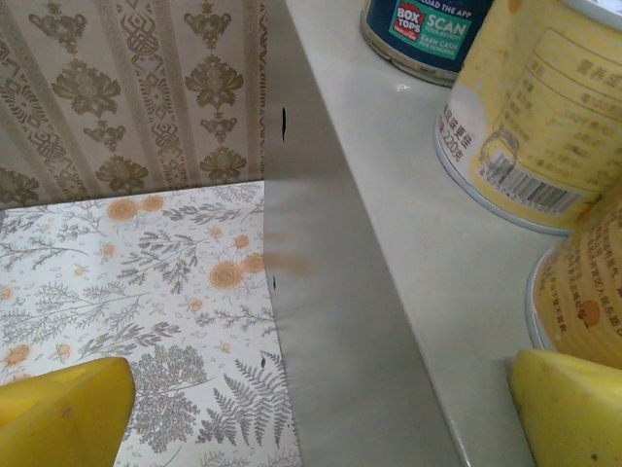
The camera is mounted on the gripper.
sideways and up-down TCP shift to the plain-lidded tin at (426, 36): right by 0.043 m; up by 0.077 m
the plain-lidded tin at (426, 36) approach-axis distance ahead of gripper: 0.103 m
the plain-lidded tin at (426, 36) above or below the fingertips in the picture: above
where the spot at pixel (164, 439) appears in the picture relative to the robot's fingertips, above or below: below
